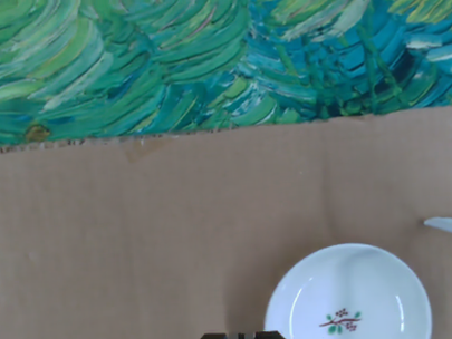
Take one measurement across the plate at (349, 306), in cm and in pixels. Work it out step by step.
True span ~ 9.6 cm
Opposite edges: (283, 277), (431, 326)
Span in the image = sqrt((431 - 283)**2 + (326 - 277)**2) = 156 px
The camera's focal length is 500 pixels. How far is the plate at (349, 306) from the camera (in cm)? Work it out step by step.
Distance = focal length * true span / span in the image = 500 * 9.6 / 156 = 30.8 cm
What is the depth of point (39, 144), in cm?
28.6
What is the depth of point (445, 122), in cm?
31.6
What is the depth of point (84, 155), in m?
0.29
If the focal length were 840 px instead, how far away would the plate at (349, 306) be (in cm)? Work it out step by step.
Distance = focal length * true span / span in the image = 840 * 9.6 / 156 = 51.7 cm
